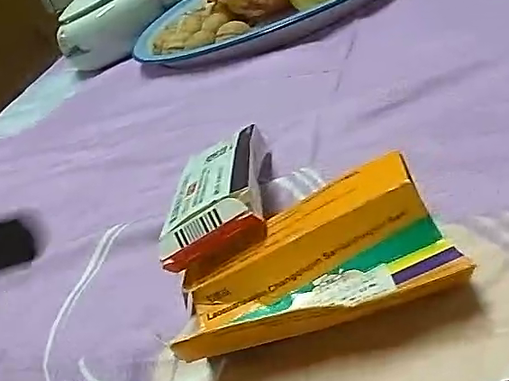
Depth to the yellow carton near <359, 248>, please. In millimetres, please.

207 mm

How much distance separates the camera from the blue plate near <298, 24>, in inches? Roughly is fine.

17 in

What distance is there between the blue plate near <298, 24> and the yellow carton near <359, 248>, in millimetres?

283 mm

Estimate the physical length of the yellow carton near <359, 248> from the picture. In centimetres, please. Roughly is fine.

10 cm

